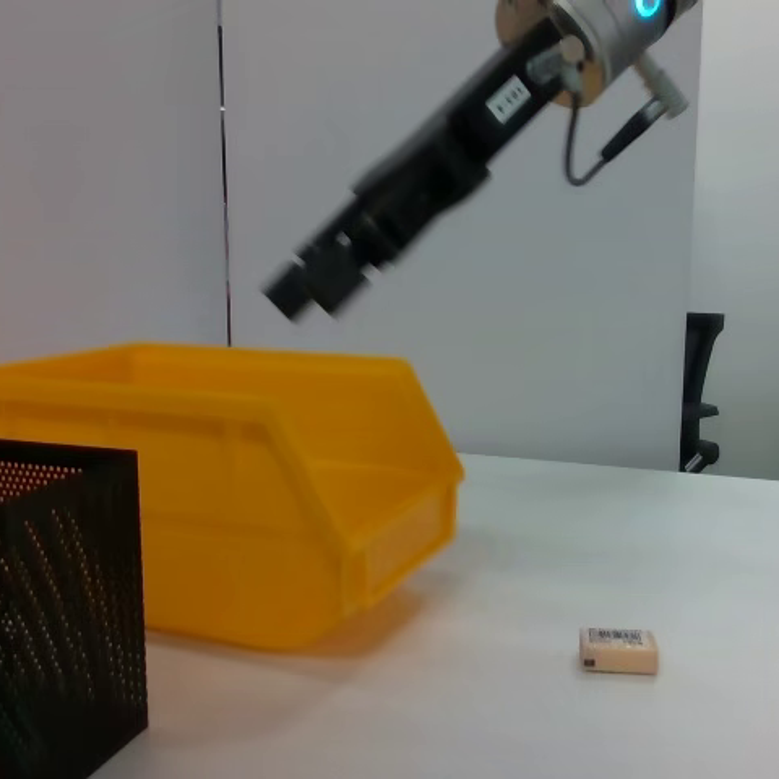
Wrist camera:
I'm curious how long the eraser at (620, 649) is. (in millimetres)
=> 33 millimetres.
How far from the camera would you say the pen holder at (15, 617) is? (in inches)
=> 12.6 inches.
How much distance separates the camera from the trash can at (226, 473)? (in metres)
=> 0.432 metres.
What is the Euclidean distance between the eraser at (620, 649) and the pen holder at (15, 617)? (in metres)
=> 0.249 metres.
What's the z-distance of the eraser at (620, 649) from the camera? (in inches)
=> 17.0 inches.
